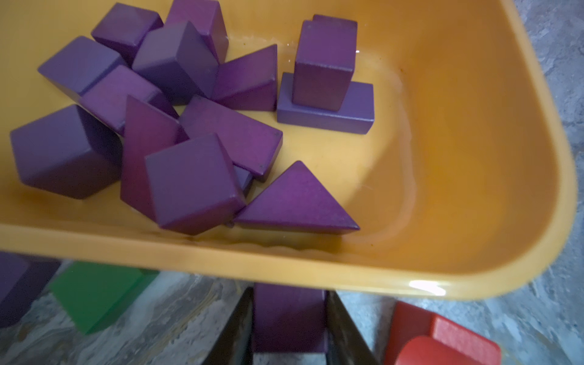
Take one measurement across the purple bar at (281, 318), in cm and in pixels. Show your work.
Real span ≈ 2.8 cm
Opposite edges: (253, 318), (325, 318)
Span in the image = 325 - 253 = 72 px
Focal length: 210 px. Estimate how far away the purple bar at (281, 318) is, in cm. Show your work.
Depth = focal length · real span / span in the image = 210 · 2.8 / 72 = 8.2 cm
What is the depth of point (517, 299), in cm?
11.4
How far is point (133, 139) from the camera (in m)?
0.10
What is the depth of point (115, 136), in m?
0.12
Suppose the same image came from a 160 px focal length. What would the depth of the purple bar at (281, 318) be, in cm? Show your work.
Depth = focal length · real span / span in the image = 160 · 2.8 / 72 = 6.2 cm
